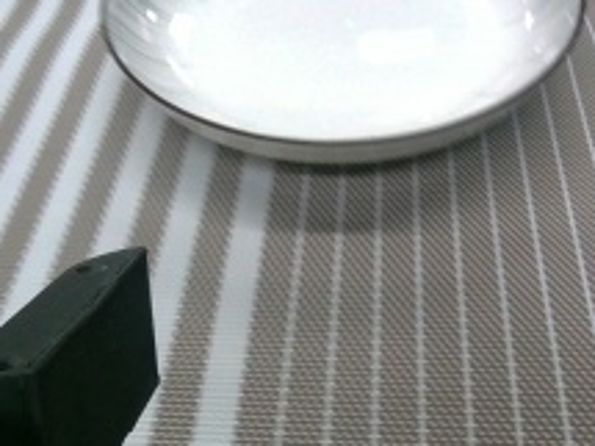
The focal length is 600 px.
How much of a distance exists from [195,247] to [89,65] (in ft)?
0.371

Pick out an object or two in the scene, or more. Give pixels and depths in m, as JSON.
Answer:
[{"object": "shallow white plate", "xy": [344, 18], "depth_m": 0.262}, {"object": "grey striped placemat", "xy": [374, 314], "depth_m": 0.180}]

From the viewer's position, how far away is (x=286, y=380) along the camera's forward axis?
0.557 ft

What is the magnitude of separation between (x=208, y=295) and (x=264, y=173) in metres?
0.052

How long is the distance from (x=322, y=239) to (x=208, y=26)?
0.392ft

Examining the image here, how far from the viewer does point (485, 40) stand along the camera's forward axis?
24.4cm

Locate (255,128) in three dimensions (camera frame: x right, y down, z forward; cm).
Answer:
(-1.5, -3.5, 22.5)

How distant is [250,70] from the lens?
246 mm

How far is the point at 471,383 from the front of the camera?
0.539ft

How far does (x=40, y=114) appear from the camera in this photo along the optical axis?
0.816 ft

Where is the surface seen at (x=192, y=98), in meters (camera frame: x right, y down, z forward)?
(-0.039, -0.047, 0.233)

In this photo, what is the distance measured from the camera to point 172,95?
0.229 meters

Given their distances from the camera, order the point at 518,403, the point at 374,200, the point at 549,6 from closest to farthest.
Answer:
the point at 518,403 < the point at 374,200 < the point at 549,6

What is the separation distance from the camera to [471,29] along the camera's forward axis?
250mm

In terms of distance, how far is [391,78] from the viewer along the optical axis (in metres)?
0.237

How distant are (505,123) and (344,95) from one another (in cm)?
6.2

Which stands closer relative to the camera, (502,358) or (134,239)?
(502,358)

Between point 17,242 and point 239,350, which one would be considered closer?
point 239,350
